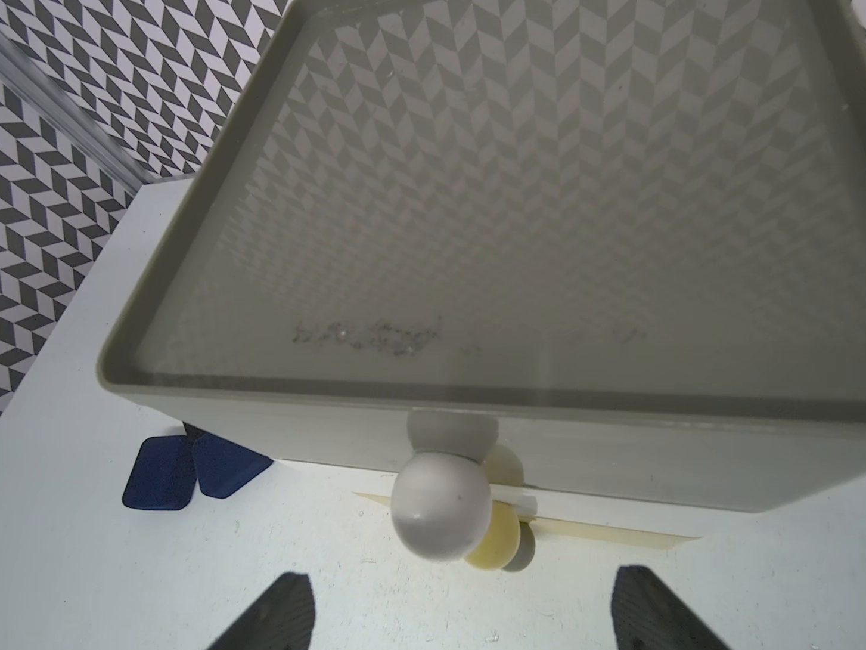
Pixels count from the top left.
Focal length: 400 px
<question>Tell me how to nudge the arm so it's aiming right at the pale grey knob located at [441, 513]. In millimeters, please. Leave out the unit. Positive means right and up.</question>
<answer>-4, 7</answer>
